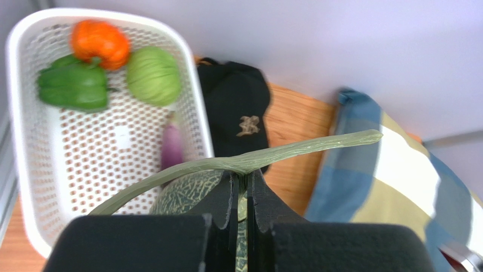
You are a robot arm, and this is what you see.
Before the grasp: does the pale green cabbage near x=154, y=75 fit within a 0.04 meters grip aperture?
Nope
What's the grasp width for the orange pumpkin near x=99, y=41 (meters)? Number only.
0.053
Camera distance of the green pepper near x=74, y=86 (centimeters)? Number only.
34.4
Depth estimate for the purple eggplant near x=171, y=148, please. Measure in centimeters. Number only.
42.6
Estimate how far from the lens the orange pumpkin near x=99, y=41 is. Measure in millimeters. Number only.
343
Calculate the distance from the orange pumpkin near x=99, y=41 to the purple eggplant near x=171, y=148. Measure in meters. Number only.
0.192
